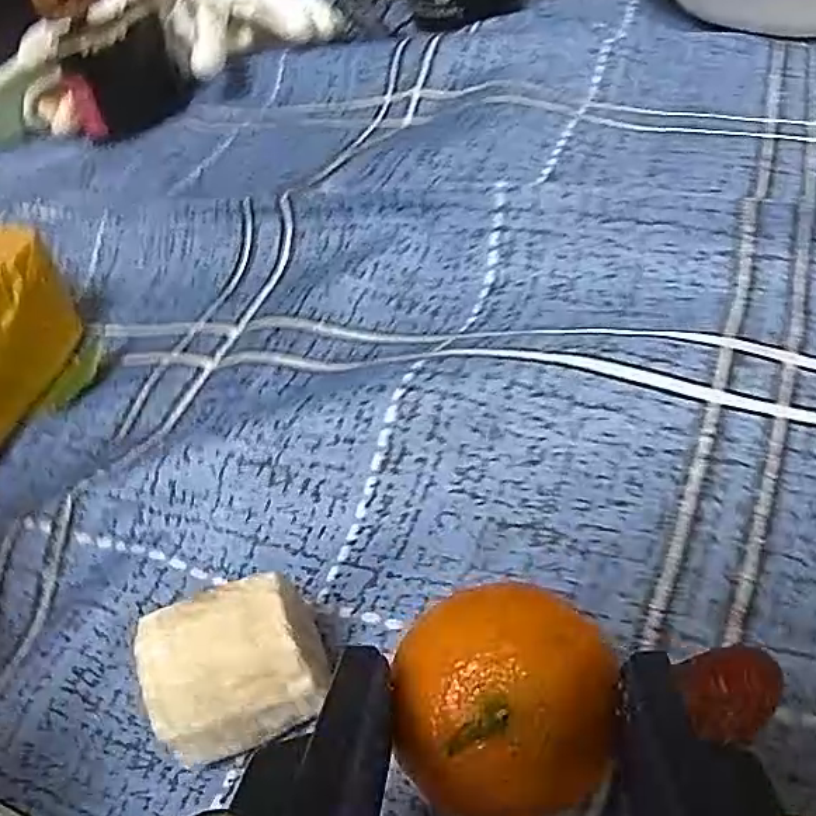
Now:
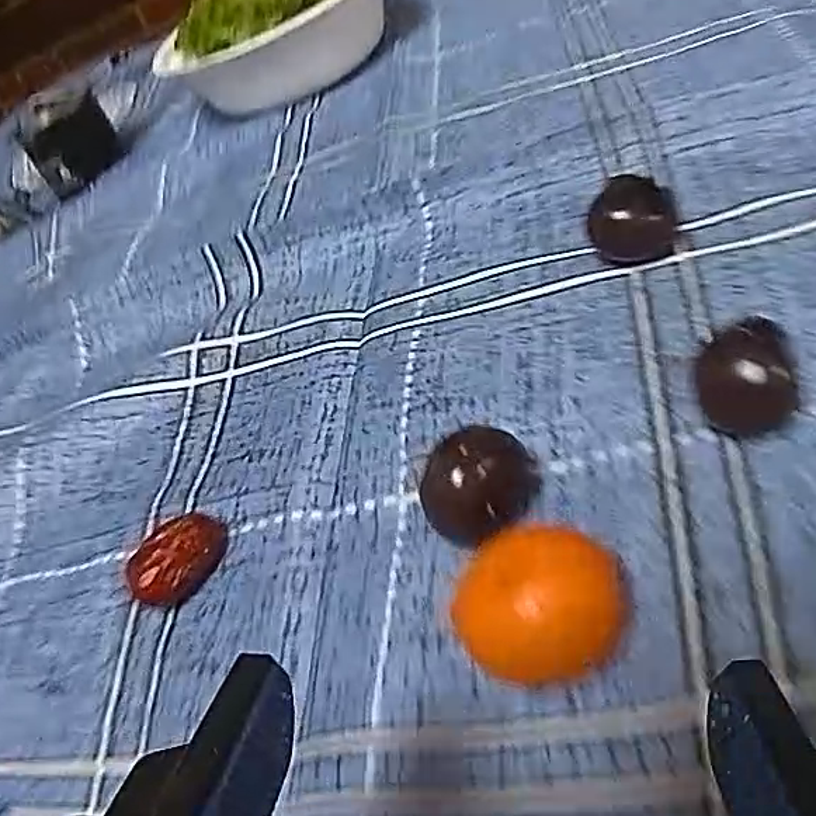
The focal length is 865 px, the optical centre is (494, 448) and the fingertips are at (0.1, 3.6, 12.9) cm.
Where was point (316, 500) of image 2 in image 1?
out of view
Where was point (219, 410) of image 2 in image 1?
[765, 469]
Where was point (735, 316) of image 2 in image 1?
out of view
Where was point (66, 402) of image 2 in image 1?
[461, 332]
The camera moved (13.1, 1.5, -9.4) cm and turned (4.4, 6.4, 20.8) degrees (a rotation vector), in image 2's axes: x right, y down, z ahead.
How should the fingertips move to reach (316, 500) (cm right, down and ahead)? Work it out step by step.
Match in image 1: out of view, so can't triangulate
Depth: about 23.4 cm
Right of the camera = (x - centre x) * depth / focal length = (316 - 494) * 23.4 / 865 = -4.8 cm
Down from the camera = (y - centre y) * depth / focal length = (500 - 448) * 23.4 / 865 = 1.4 cm
Offset = (right, down, depth) - fingertips = (-4.8, 1.4, 23.4) - (0.1, 3.6, 12.9) = (-4.9, -2.2, 10.5) cm
Between the fingers? no
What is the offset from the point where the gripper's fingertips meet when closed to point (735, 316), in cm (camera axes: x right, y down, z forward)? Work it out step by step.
Match in image 1: out of view, so can't triangulate
Depth: about 22.5 cm
Right of the camera: about 6.5 cm
Down from the camera: about -3.6 cm
Offset = (right, down, depth) - fingertips = (6.5, -3.6, 22.5) - (0.1, 3.6, 12.9) = (6.4, -7.2, 9.6) cm
Between the fingers? no
